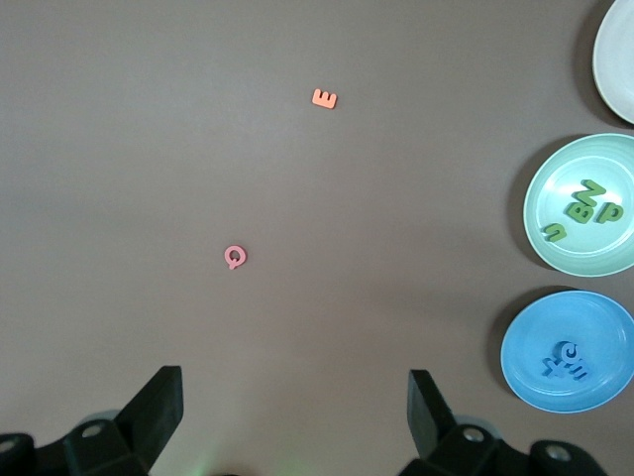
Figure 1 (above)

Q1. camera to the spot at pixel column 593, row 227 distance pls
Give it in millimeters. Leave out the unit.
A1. 547

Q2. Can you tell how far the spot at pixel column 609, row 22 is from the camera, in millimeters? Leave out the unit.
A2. 491

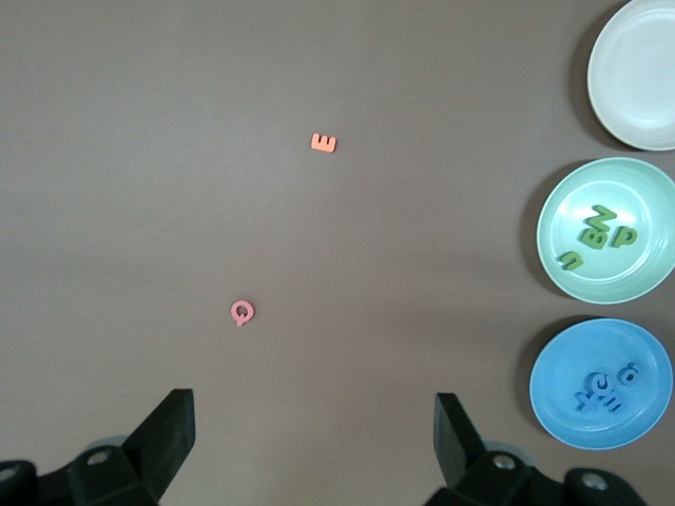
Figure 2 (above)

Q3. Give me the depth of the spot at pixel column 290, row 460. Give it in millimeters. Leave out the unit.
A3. 637

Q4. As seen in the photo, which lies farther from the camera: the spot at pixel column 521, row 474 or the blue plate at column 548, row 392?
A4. blue plate at column 548, row 392

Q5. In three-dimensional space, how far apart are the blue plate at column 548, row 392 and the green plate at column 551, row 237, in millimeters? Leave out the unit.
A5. 228

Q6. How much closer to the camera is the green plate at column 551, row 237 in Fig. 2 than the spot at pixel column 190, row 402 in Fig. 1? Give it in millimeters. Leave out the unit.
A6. 94

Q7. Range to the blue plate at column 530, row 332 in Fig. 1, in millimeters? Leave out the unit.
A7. 581

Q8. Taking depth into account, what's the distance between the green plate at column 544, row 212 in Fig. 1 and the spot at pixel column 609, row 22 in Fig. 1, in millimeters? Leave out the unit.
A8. 251

